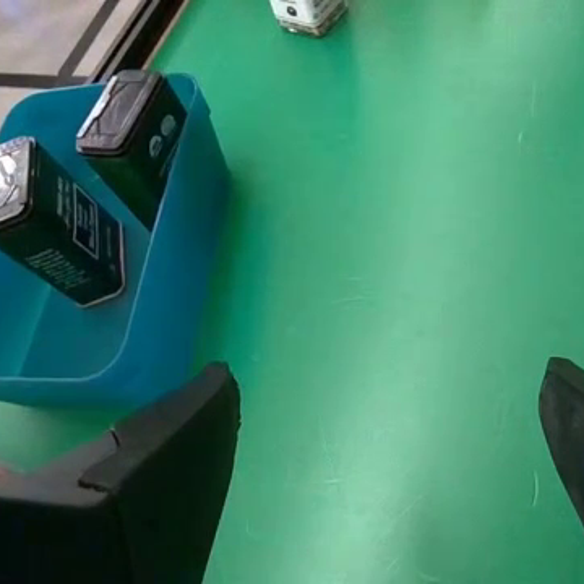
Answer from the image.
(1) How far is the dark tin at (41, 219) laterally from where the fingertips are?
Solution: 16.1 cm to the left
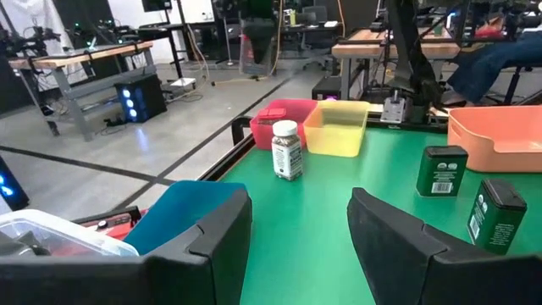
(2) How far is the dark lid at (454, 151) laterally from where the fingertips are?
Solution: 26.9 cm to the right
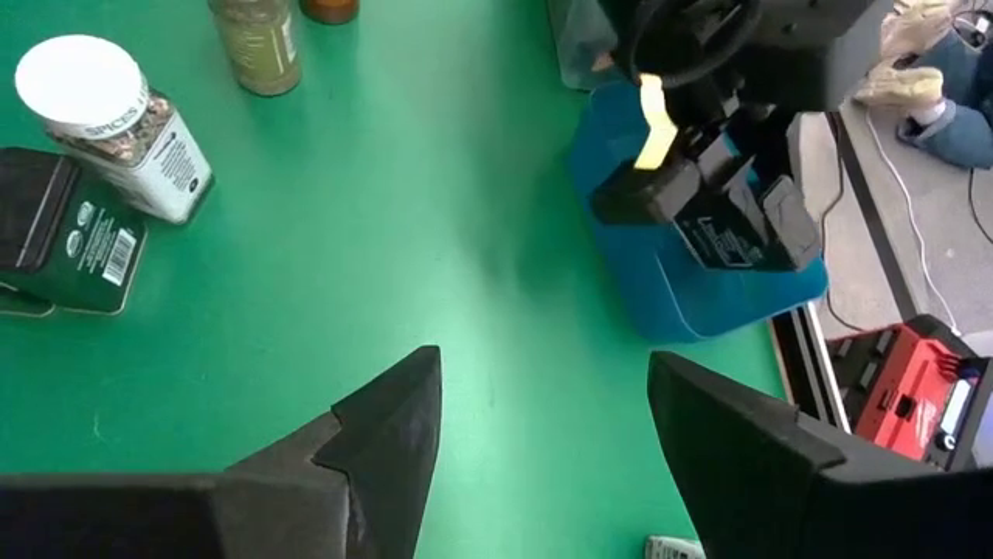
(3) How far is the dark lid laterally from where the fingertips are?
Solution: 22.0 cm to the left
